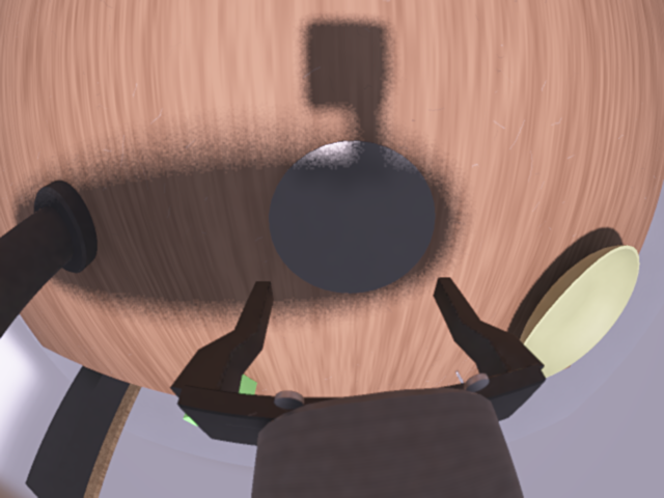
[INFO] distance from camera to the coaster at (352,217): 6.2 inches.
[INFO] distant one of the bowl at (581,307), the point at (323,183): The bowl at (581,307).
[INFO] camera range gap the point at (174,208) over the point at (283,103): 1.2 inches.
[INFO] the point at (277,377) observed depth: 10.0 inches.
[INFO] lens-to-point at (547,372) distance: 8.6 inches.
